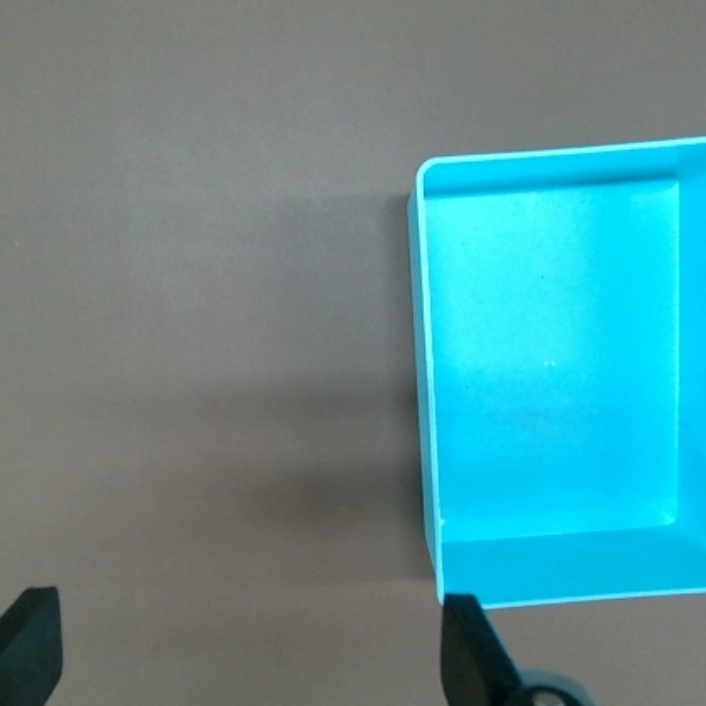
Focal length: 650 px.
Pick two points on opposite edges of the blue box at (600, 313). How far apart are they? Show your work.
Physical size ≈ 32.3 cm
Opposite edges: (592, 148), (616, 595)
Apparent size = sqrt((616 - 592)^2 + (595 - 148)^2) = 448 px
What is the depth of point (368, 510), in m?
0.563
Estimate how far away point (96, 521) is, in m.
0.567
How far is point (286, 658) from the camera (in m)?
0.582
